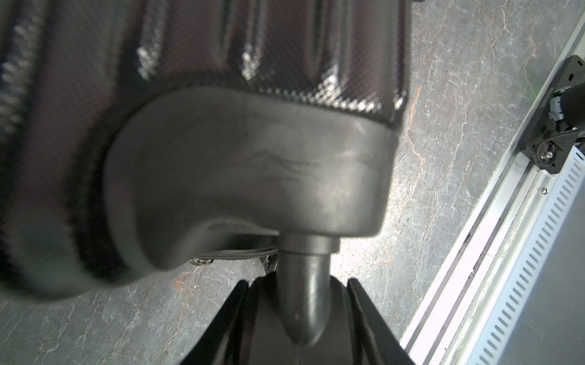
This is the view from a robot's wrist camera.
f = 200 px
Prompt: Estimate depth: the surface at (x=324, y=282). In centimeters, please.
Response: From the lens, the surface at (x=324, y=282) is about 6.2 centimeters away.

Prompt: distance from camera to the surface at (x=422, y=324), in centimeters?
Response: The distance from the camera to the surface at (x=422, y=324) is 27.1 centimeters.

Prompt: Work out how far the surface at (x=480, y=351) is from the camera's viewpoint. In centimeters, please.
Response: Along the camera's viewing axis, the surface at (x=480, y=351) is 27.7 centimeters out.

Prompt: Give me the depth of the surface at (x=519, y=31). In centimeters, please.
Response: From the lens, the surface at (x=519, y=31) is about 34.5 centimeters away.

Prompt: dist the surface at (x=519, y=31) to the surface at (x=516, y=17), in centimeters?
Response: Measured point to point, the surface at (x=519, y=31) and the surface at (x=516, y=17) are 2.4 centimeters apart.

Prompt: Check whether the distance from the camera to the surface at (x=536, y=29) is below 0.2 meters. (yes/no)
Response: no

